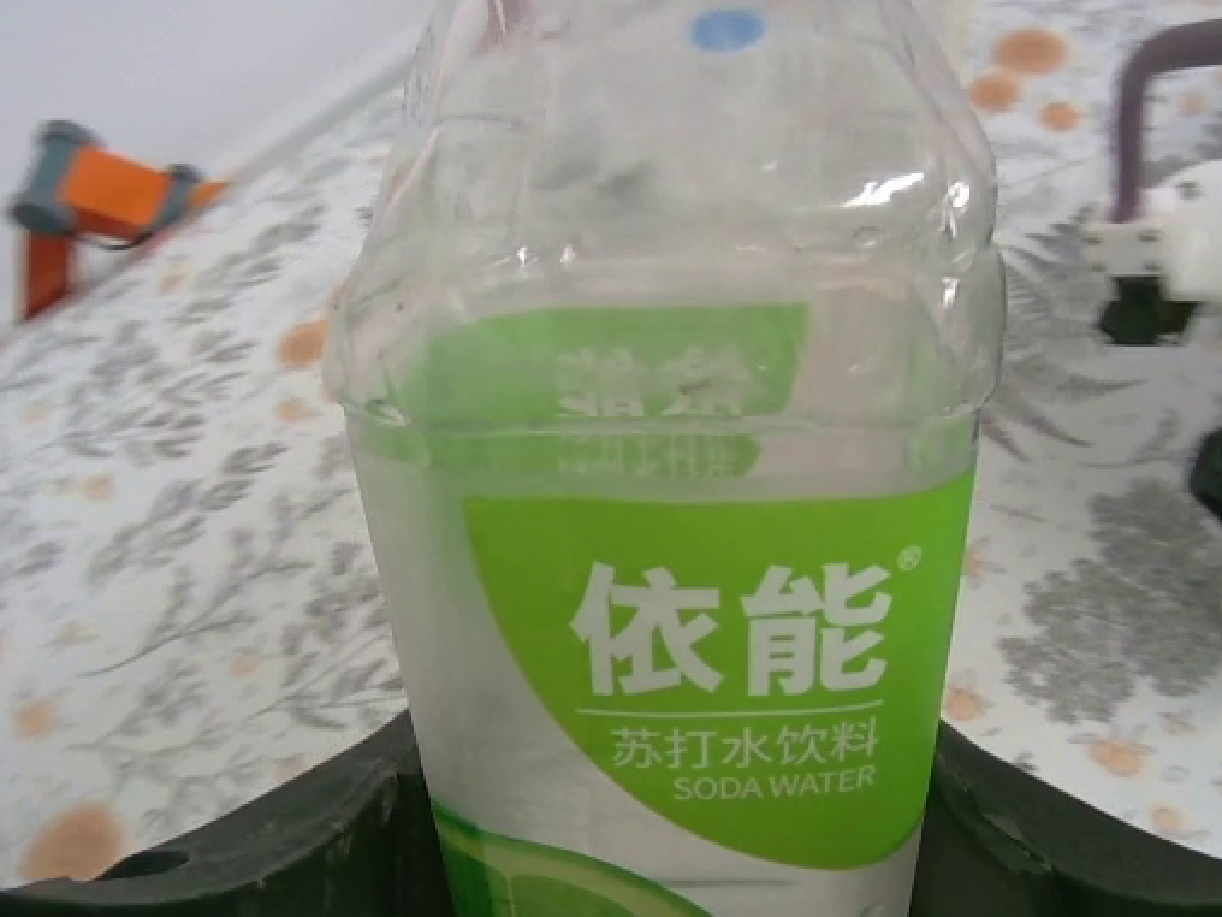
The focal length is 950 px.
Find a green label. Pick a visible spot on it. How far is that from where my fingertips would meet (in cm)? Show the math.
Where the fingertips would meet: pixel (679, 691), depth ≈ 14.9 cm
Green label: pixel (742, 655), depth ≈ 7.7 cm
Ahead = object depth - fingertip depth = 7.7 - 14.9 = -7.2 cm
Right of the fingertips ≈ 0.4 cm
Down from the fingertips ≈ -1.2 cm
Distance = sqrt(ahead^2 + right^2 + down^2) = sqrt((-7.2)^2 + 0.4^2 + (-1.2)^2) = 7.3 cm
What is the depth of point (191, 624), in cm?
41.4
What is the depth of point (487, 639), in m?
0.078
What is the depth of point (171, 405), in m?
0.472
